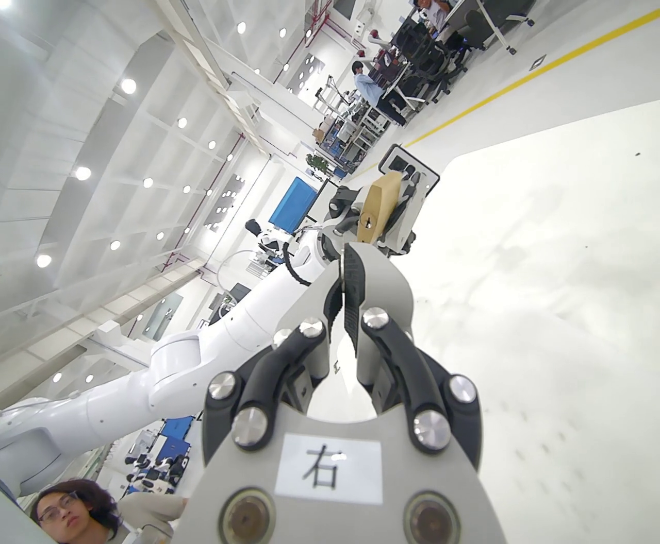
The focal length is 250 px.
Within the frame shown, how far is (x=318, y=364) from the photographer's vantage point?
0.083m

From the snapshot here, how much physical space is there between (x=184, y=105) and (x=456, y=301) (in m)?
5.354

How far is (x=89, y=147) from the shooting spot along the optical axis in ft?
9.842

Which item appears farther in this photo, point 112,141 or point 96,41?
point 112,141

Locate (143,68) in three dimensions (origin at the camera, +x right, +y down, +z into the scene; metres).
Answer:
(-2.417, -2.445, 3.107)

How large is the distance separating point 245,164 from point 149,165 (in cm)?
231.2

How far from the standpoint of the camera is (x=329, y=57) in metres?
5.765

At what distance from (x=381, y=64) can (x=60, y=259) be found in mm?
5439

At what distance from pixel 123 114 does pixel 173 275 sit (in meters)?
3.756

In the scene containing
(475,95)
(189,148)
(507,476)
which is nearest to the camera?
(507,476)

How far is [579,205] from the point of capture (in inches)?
10.36

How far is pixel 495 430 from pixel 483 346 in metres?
0.092

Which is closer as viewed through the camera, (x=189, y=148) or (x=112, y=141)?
(x=112, y=141)

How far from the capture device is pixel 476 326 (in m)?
0.311

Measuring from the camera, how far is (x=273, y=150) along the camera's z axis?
19.991ft

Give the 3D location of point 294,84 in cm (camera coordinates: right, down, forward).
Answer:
(-73.4, -401.1, 584.0)

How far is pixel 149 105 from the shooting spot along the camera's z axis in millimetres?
3578

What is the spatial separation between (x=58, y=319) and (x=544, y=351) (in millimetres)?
5902

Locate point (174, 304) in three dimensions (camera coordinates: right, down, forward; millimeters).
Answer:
(-3686, 1265, 5918)

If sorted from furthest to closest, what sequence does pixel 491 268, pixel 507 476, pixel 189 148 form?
pixel 189 148 → pixel 491 268 → pixel 507 476

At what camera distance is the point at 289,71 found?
5790 mm

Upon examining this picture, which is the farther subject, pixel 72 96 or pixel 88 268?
pixel 88 268

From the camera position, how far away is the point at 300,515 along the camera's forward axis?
4.8 cm
